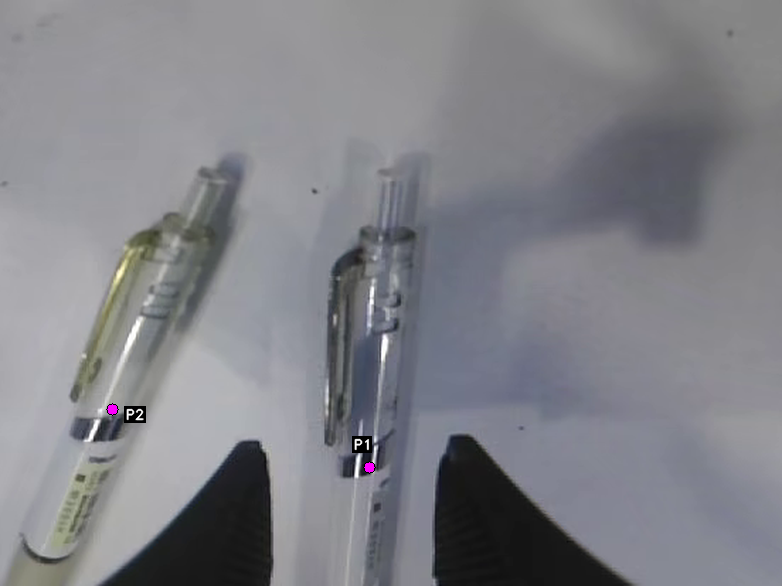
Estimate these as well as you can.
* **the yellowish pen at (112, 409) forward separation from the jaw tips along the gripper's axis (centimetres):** 2.5
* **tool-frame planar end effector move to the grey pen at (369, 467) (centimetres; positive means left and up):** (-0.5, -1.5)
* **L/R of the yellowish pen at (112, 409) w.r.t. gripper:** left
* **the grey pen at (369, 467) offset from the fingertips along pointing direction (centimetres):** 1.8
